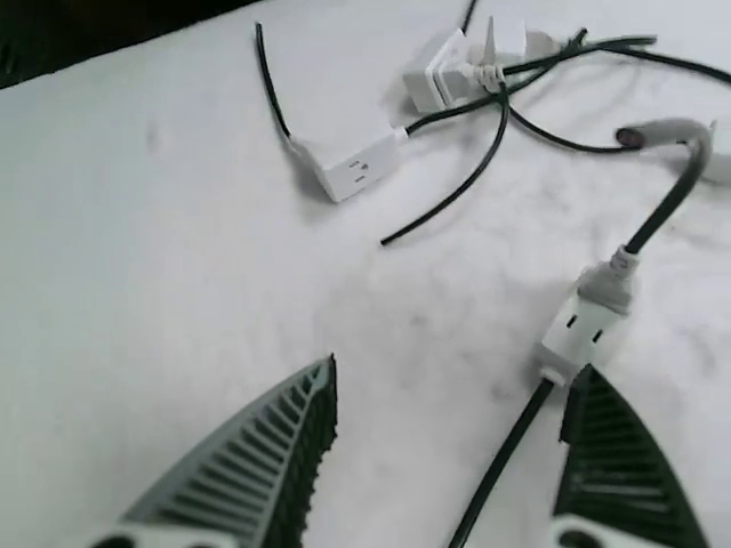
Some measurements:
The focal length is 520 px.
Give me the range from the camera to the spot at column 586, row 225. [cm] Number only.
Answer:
24.1
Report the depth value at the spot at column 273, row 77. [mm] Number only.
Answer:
328
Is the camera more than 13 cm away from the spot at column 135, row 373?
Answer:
Yes.
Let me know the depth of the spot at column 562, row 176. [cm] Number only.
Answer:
25.3
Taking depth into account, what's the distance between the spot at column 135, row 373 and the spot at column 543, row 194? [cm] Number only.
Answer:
21.7
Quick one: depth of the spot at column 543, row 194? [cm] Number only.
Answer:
25.1
